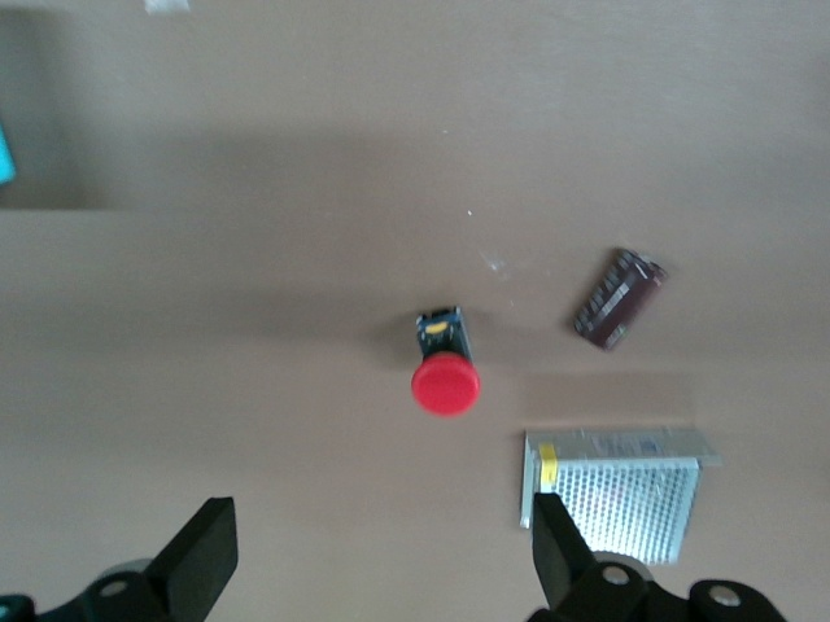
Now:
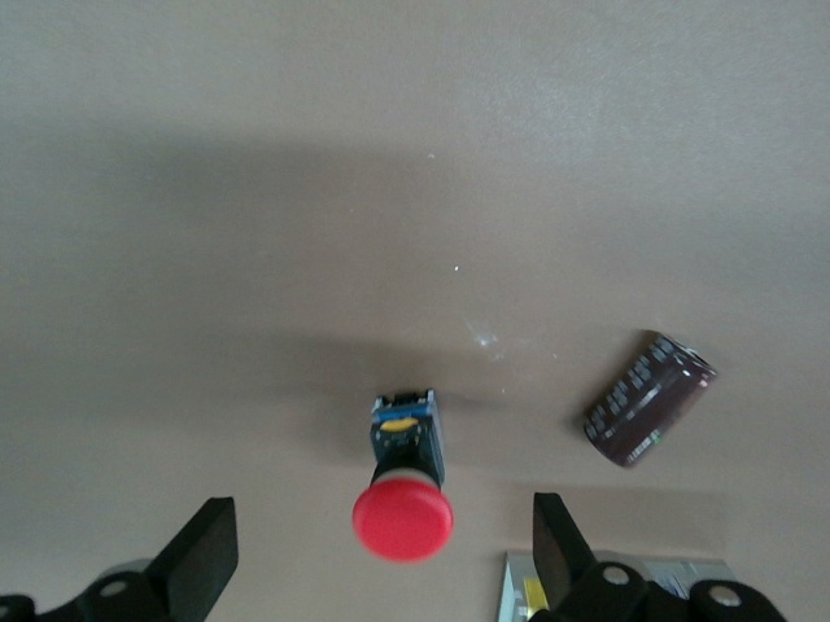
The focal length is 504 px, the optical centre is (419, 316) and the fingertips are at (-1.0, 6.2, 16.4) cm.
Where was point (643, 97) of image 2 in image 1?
[596, 74]
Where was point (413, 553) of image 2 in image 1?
[455, 409]
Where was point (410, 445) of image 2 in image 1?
[446, 341]
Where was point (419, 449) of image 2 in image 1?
[453, 342]
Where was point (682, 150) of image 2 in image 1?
[629, 110]
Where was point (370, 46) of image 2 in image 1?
[395, 56]
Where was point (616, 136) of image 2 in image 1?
[579, 104]
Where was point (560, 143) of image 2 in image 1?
[538, 113]
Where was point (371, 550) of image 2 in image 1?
[425, 408]
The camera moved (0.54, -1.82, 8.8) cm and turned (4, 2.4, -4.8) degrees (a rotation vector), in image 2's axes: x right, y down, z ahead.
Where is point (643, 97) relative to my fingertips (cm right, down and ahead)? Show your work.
Same point in image 1: (596, 74)
Lens distortion: small
With the camera's turn undone = (596, 74) rotated by (-4, -2.4, 4.8) degrees = (585, 133)
Disparity in x = 585 - 643 = -58 px
Pixels from centre = 585 - 419 = 166 px
Depth = (focal length * move right - pixels from centre * move ahead) / disparity = (504 * 0.54 - 166 * 8.8) / (-58) = (272.16 - 1460.8) / (-58) = -1188.64 / (-58) = 20.5 cm
Right of the camera = (x - centre x) * depth / focal length = (643 - 419) * 20.5 / 504 = 9.1 cm
Down from the camera = (y - centre y) * depth / focal length = (97 - 316) * 20.5 / 504 = -8.9 cm
Offset = (right, down, depth) - fingertips = (9.1, -8.9, 20.5) - (-1.0, 6.2, 16.4) = (10.1, -15.1, 4.1) cm
Would the fingertips close on that exact spot? no
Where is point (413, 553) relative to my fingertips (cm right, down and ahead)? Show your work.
Same point in image 1: (455, 409)
Lens distortion: small
With the camera's turn undone = (455, 409) rotated by (-4, -2.4, 4.8) degrees = (425, 448)
Disparity in y = 448 - 553 = -105 px
Pixels from centre = 448 - 316 = 132 px
Depth = (focal length * move down - pixels from centre * move ahead) / disparity = (504 * (-1.82) - 132 * 8.8) / (-105) = (-917.28 - 1161.6) / (-105) = -2078.88 / (-105) = 19.8 cm
Right of the camera = (x - centre x) * depth / focal length = (413 - 419) * 19.8 / 504 = -0.2 cm
Down from the camera = (y - centre y) * depth / focal length = (553 - 316) * 19.8 / 504 = 9.3 cm
Offset = (right, down, depth) - fingertips = (-0.2, 9.3, 19.8) - (-1.0, 6.2, 16.4) = (0.8, 3.1, 3.4) cm
Would the fingertips close on that exact spot? no
